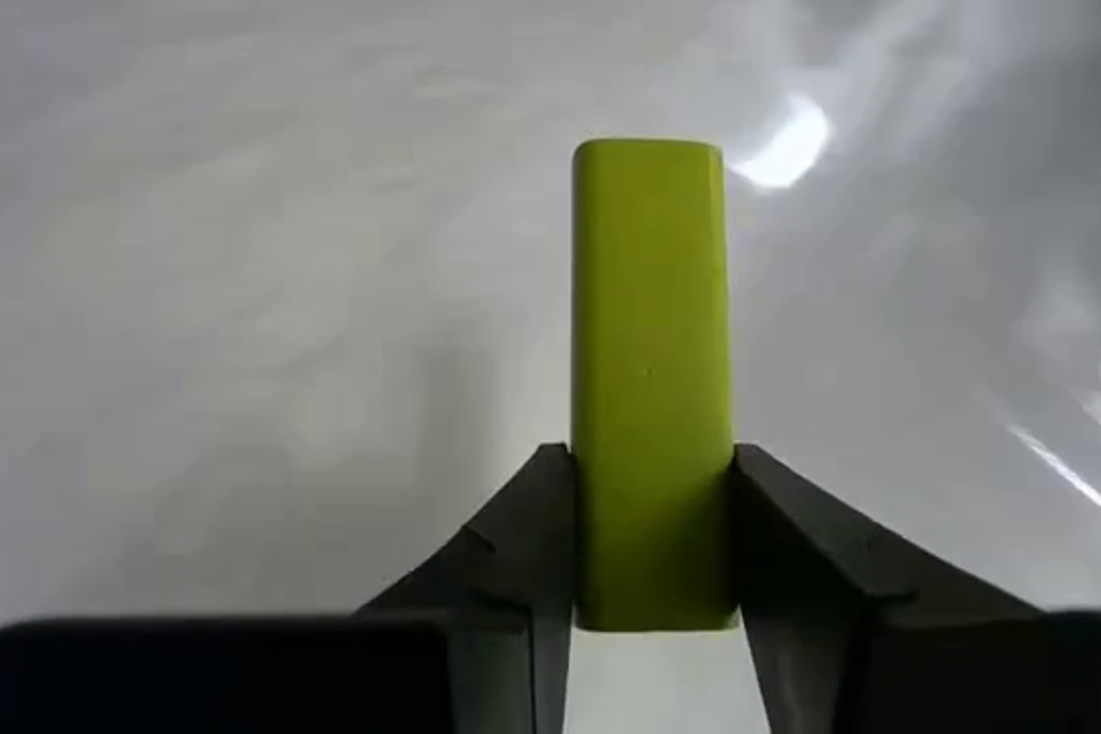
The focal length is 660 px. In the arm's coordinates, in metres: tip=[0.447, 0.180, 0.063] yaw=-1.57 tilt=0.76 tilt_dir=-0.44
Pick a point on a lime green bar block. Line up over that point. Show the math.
Lime green bar block: pixel (651, 349)
Where the gripper would land: (642, 481)
Error right in the picture ≈ -0.007 m
Error up in the picture ≈ 0.017 m
Picture right, in the arm's axes = (cos(yaw), sin(yaw)) = (cos(-1.57), sin(-1.57)) = (0.001, -1.000)
Picture up, in the arm's axes = (-sin(yaw), cos(yaw)) = (1.000, 0.001)
Move = error right × picture right + error up × picture up = -0.007 × (0.001, -1.000) + 0.017 × (1.000, 0.001) = (0.017, 0.007) m
Target = tip + move = (0.447, 0.180) + (0.017, 0.007) = (0.464, 0.187) m
Distance to move = √(0.017² + 0.007²) = 0.018 m
Lined up before the move (within 0.02 m)? 0.018 < 0.02, so yes
